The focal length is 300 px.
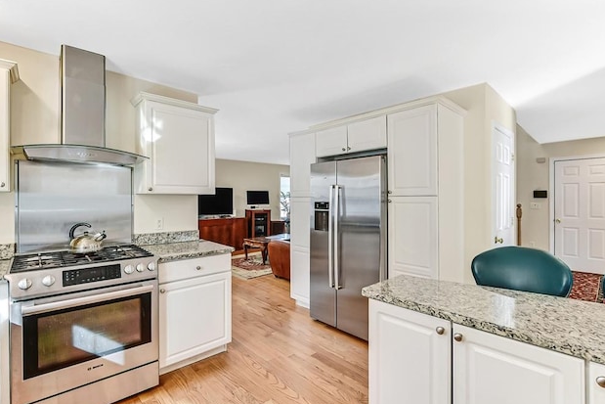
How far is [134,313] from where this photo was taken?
208 cm

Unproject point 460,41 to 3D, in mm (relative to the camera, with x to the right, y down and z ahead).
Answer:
(1119, -1133, 2129)

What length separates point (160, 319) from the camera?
7.33ft

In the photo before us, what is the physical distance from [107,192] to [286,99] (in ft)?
6.50

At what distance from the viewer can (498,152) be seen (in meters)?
3.11

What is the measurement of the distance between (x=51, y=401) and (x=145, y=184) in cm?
154

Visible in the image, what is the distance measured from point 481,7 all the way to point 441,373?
6.42 feet

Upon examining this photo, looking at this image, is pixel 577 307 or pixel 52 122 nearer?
pixel 577 307

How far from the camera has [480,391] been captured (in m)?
1.12

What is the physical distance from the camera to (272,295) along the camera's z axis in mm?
4255

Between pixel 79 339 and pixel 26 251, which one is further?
pixel 26 251

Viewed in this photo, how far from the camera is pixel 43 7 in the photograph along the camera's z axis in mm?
1762

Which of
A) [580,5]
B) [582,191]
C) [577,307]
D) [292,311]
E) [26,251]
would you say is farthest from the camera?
[582,191]

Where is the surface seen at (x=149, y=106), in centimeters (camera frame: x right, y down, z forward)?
(-129, -81, 254)

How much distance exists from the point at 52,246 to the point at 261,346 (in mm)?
1894

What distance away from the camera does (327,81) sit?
2843 mm

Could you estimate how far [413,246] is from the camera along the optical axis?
2700 millimetres

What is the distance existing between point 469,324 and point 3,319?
7.68 ft

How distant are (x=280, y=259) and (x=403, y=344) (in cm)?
372

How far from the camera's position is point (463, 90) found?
297 centimetres

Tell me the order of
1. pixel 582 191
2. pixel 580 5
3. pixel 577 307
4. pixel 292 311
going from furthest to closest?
pixel 582 191 → pixel 292 311 → pixel 580 5 → pixel 577 307

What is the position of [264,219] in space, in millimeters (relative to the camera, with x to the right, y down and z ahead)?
(-1060, 488, 8385)

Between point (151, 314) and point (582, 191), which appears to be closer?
point (151, 314)
